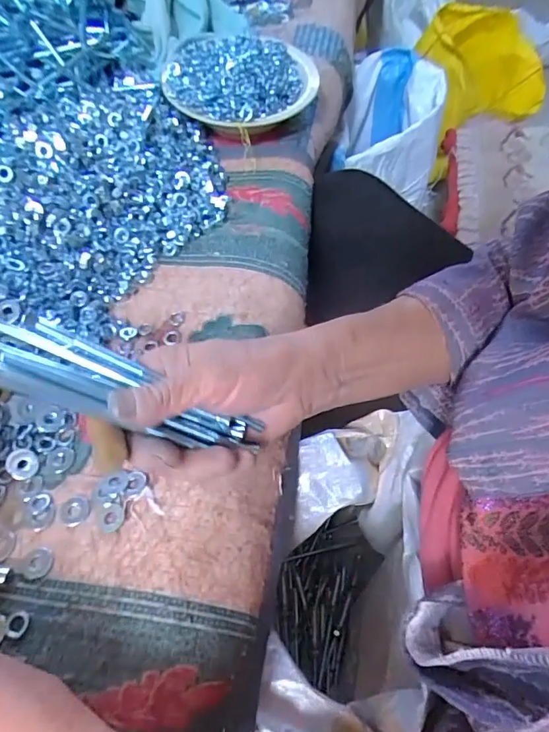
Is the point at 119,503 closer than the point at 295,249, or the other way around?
the point at 119,503

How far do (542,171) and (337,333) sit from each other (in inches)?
29.41

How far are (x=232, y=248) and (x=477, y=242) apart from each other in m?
0.484

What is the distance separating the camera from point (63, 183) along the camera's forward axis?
0.411 meters

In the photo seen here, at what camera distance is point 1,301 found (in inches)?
14.24

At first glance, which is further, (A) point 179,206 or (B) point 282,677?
(A) point 179,206

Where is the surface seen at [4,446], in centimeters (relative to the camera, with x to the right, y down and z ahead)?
(-18.6, 5.6, 32.6)

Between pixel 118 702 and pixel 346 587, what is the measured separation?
0.505 metres

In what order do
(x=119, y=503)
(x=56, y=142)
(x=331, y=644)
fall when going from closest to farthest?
(x=119, y=503) < (x=56, y=142) < (x=331, y=644)

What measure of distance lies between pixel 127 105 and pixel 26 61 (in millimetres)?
123

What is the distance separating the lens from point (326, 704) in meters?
0.362

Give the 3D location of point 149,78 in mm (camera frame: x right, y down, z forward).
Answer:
(-140, -323, 531)

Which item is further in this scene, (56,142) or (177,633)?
(56,142)

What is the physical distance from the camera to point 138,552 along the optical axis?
0.296m

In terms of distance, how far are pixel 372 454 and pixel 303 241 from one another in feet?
0.727

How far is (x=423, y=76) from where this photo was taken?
77.7cm

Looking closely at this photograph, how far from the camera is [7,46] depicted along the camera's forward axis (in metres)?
0.477

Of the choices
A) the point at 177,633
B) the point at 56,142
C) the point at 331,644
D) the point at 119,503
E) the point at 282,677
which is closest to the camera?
the point at 177,633

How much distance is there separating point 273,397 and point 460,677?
183mm

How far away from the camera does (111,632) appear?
27.1cm

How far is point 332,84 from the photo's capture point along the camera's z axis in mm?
631

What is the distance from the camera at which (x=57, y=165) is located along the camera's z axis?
409mm

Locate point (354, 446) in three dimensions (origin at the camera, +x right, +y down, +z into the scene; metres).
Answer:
(0.079, 0.080, 0.467)
